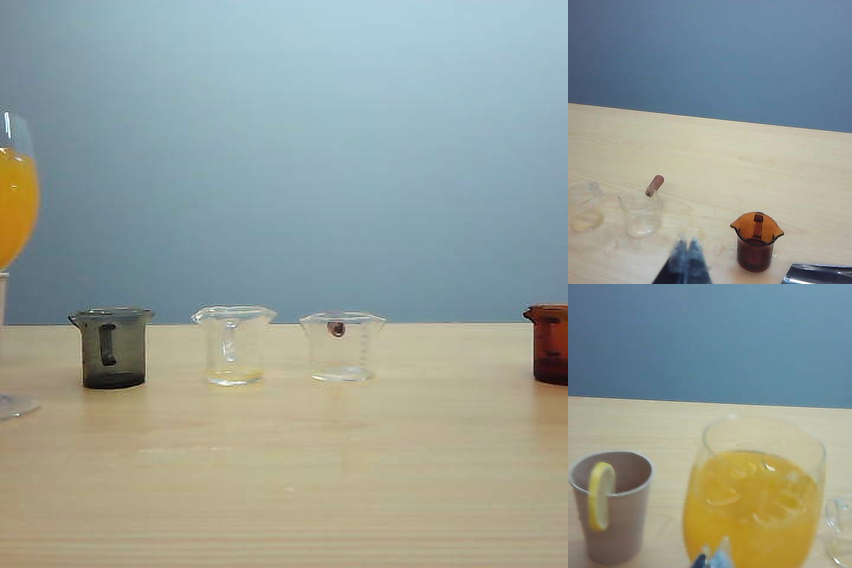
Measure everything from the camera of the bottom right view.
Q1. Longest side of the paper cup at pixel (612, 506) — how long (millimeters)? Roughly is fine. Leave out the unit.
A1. 108

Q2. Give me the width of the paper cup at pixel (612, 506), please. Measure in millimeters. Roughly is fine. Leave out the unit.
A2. 62

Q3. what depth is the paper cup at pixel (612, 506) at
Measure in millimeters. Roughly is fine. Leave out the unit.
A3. 287

